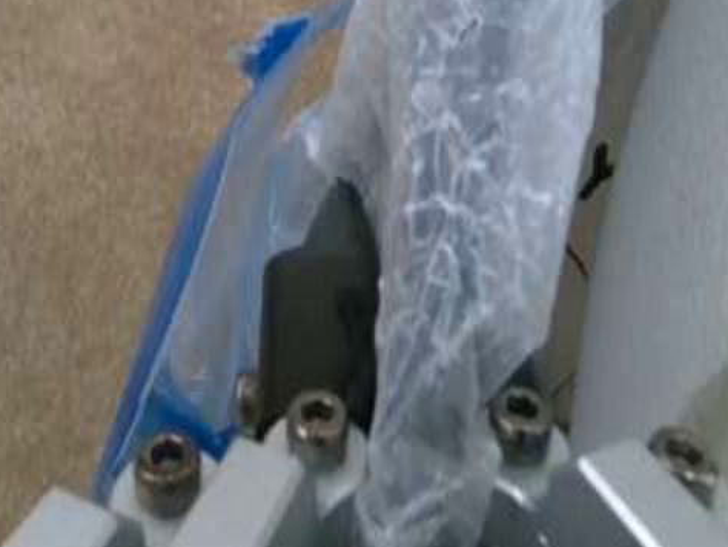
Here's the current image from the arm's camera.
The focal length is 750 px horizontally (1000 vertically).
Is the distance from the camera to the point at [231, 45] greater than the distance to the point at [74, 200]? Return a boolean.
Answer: True
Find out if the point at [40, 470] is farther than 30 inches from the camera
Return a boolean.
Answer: False
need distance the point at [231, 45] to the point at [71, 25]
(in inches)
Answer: 4.3 inches.
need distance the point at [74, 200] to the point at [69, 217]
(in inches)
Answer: 0.4 inches.
